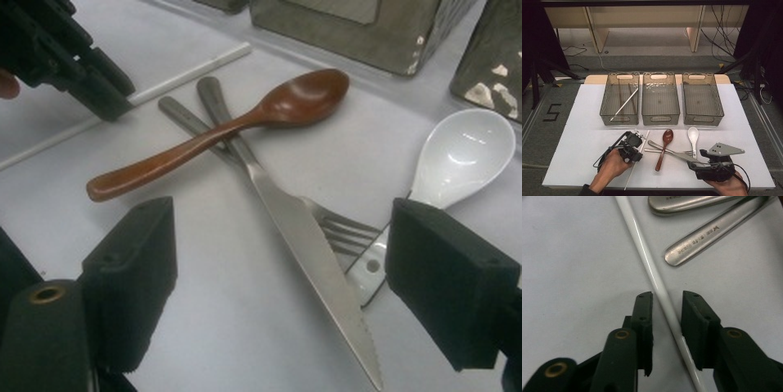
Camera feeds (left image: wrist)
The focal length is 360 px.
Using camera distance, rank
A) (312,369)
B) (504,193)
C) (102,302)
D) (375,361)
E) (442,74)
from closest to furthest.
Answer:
(102,302) → (375,361) → (312,369) → (504,193) → (442,74)

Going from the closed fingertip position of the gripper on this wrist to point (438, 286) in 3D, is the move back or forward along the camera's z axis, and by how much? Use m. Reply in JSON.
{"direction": "back", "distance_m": 0.032}

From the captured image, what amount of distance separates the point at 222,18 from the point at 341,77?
148 millimetres

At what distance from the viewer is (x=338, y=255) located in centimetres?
18.7

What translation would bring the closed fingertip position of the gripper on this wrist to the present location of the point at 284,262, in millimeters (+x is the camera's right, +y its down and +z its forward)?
(7, 29, 77)

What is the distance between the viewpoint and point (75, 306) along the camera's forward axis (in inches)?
2.41

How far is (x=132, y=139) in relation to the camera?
25.0cm

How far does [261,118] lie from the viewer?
0.227 m

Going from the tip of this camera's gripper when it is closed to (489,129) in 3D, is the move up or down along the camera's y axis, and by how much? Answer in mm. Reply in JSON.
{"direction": "up", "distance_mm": 44}

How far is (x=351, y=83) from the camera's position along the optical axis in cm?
26.1

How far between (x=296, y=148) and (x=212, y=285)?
0.103 metres

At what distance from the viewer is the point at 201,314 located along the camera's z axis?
17.8cm

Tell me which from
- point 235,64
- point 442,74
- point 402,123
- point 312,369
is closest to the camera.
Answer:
point 312,369

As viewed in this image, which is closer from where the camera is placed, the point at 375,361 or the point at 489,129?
the point at 375,361

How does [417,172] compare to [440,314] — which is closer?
[440,314]

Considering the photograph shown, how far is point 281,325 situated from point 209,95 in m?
0.168

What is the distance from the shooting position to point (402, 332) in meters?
0.166

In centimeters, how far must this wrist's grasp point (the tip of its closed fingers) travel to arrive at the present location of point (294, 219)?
7.3

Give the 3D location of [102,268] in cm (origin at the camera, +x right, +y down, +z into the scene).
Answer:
(-3.0, 1.4, 6.7)

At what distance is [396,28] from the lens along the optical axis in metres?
0.232

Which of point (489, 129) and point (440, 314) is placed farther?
point (489, 129)

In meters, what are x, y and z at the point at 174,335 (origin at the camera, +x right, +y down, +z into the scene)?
(-0.043, 0.069, 0.174)

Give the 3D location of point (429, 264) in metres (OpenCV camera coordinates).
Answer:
(0.039, 0.016, 0.083)

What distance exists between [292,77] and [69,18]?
0.527ft

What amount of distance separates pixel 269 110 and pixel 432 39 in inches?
4.93

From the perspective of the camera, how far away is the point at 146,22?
0.334 metres

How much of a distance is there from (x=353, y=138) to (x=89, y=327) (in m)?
0.203
